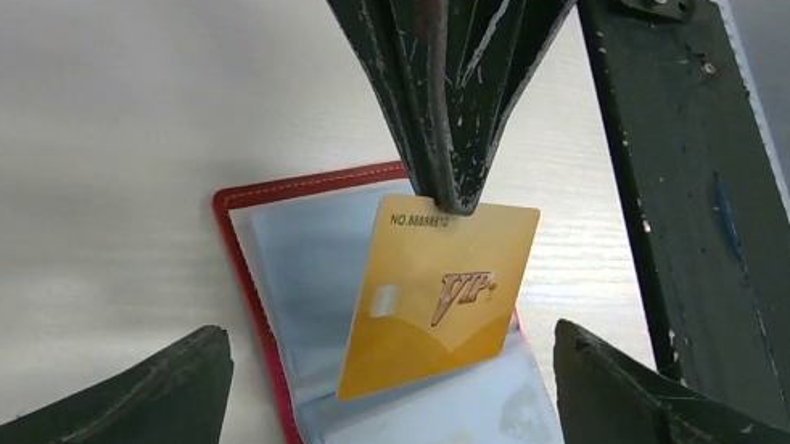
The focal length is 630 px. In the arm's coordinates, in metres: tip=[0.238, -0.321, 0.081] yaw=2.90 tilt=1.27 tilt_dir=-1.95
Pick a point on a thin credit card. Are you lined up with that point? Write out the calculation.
Thin credit card: at (443, 279)
Where the gripper would land if lowered straight down: (365, 353)
Gap right in the picture ≈ 0.021 m
Gap up in the picture ≈ 0.023 m
Picture right, in the arm's axes = (cos(yaw), sin(yaw)) = (cos(2.90), sin(2.90)) = (-0.971, 0.239)
Picture up, in the arm's axes = (-sin(yaw), cos(yaw)) = (-0.239, -0.971)
Move = gap right × picture right + gap up × picture up = 0.021 × (-0.971, 0.239) + 0.023 × (-0.239, -0.971) = (-0.026, -0.017) m
Target = tip + move = (0.238, -0.321) + (-0.026, -0.017) = (0.212, -0.338) m
Distance to move = √((-0.026)² + (-0.017)²) = 0.031 m
Lined up (within 0.02 m)? 0.031 ≥ 0.02, so no
